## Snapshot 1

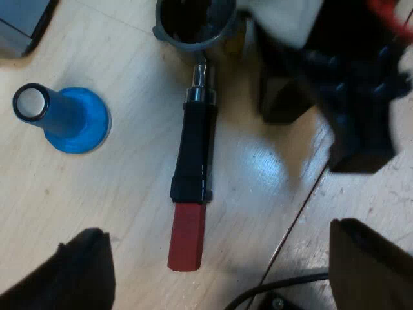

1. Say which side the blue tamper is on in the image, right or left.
Left.
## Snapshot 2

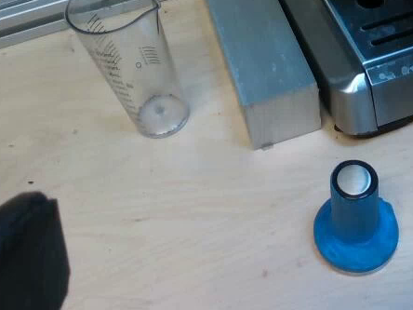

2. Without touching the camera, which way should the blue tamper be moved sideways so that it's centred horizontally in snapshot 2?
Left.
